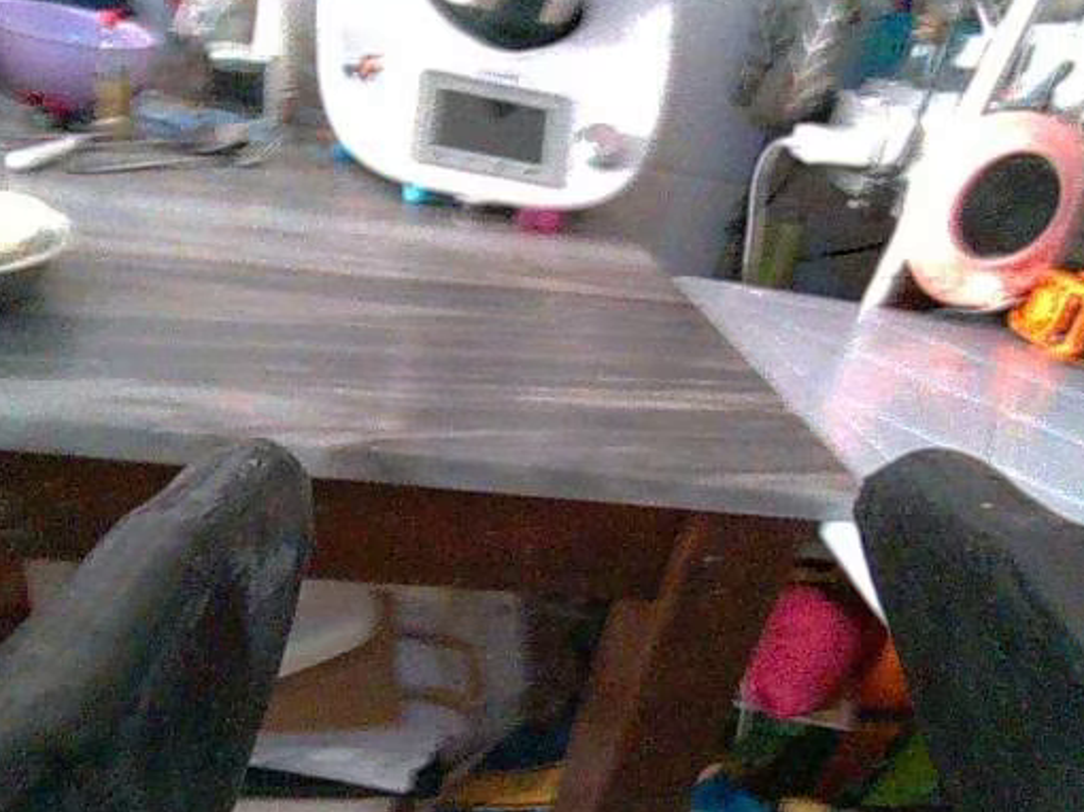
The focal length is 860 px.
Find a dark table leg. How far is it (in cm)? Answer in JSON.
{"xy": [674, 649], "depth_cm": 41.8}
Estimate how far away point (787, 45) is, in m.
0.804
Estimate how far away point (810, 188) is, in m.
0.841
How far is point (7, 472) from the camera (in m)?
0.315
